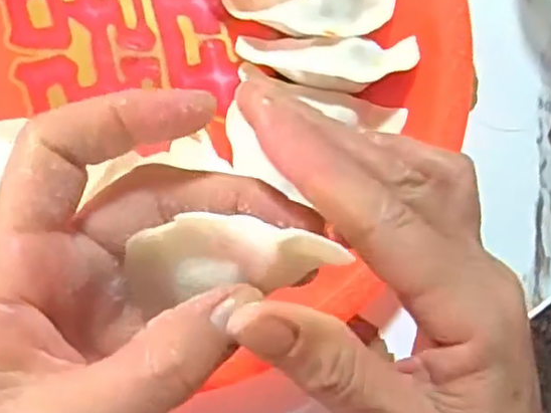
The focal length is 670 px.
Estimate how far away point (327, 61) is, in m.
0.295
